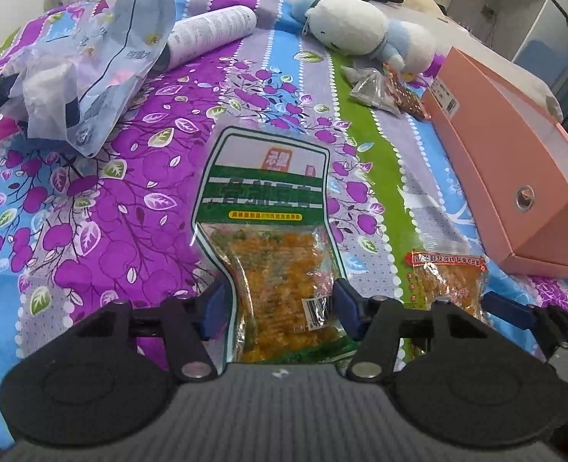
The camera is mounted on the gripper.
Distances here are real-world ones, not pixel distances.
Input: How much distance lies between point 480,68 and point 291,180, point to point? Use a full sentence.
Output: The Euclidean distance from point 480,68 to point 291,180 measures 41.5 centimeters.
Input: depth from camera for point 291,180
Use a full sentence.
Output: Point 291,180 sits 16.7 centimeters from the camera.
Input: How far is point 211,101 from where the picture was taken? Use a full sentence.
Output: The estimated depth of point 211,101 from the camera is 25.8 centimeters.
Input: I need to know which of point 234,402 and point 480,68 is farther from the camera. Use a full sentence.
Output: Of point 234,402 and point 480,68, the one farther from the camera is point 480,68.
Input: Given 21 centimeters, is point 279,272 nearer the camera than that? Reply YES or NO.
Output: YES.
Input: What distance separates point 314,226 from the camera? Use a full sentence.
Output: Relative to the camera, point 314,226 sits at a depth of 17.7 centimeters.
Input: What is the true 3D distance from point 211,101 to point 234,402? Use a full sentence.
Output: The actual distance between point 211,101 and point 234,402 is close to 27.0 centimeters.
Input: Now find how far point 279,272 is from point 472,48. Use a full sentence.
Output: The segment joining point 472,48 and point 279,272 has a length of 100.3 centimeters.
